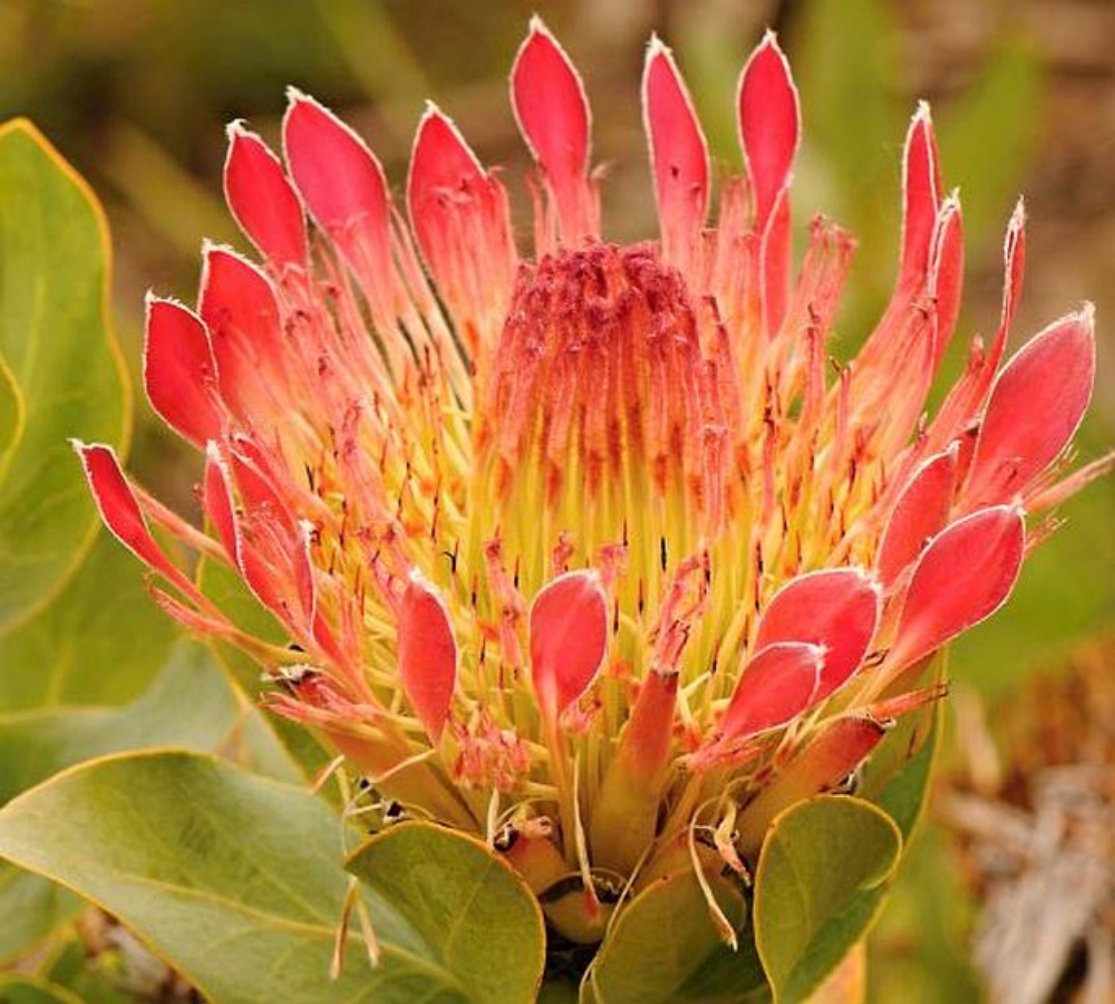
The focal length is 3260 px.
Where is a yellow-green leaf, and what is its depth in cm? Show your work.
Location: (819, 889)
Opposite edges: (775, 1001), (855, 799)
Span in the image = sqrt((855 - 775)^2 + (1001 - 799)^2) = 217 px
Real span ≈ 2.3 cm
Distance = focal length * real span / span in the image = 3260 * 2.3 / 217 = 34.6 cm
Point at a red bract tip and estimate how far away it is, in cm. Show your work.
Location: (554, 122)
Opposite edges: (533, 18), (577, 241)
Span in the image = sqrt((577 - 533)^2 + (241 - 18)^2) = 227 px
Real span ≈ 2.7 cm
Distance = focal length * real span / span in the image = 3260 * 2.7 / 227 = 38.8 cm
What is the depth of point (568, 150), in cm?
38.7
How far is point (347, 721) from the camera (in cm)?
34.5
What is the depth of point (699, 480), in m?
0.363
